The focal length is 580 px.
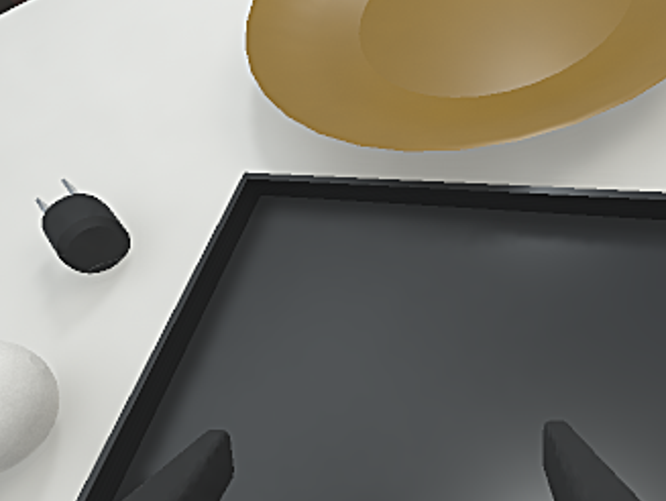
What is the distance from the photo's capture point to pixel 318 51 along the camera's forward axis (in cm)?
27.3

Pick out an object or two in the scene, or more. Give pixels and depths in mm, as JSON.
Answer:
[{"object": "tray", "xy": [512, 324], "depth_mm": 172}, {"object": "charger", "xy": [84, 231], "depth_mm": 243}]

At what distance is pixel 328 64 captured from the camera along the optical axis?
0.267 m

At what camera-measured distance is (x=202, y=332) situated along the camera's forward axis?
21.9cm

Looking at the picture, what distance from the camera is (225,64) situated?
12.43 inches

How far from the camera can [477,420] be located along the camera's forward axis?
0.161 m

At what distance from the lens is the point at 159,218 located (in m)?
0.268

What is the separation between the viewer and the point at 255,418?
191mm
